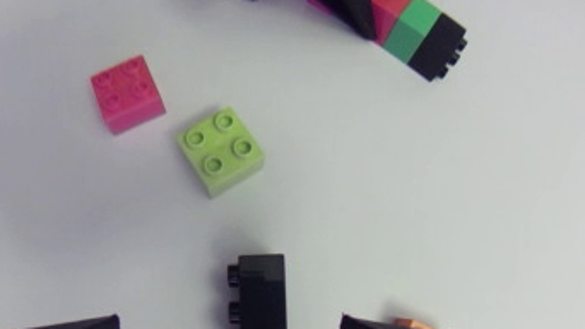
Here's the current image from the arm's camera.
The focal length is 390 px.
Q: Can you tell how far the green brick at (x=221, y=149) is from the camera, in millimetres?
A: Approximately 180 mm
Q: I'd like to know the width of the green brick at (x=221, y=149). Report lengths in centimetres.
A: Approximately 3.2 cm
